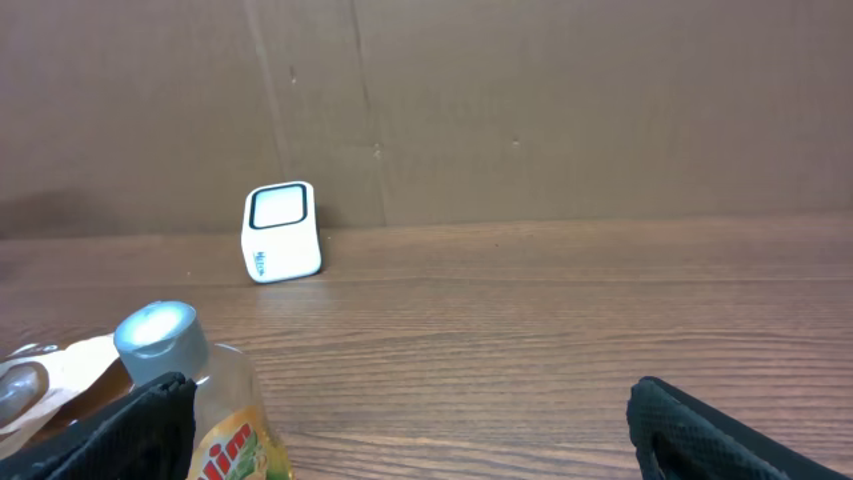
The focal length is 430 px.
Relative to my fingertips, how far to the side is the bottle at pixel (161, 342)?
left by 10.5 centimetres
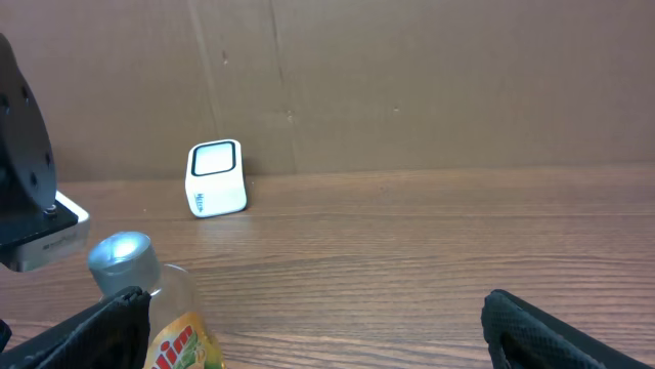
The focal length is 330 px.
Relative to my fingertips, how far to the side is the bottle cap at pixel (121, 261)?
left by 11.2 centimetres
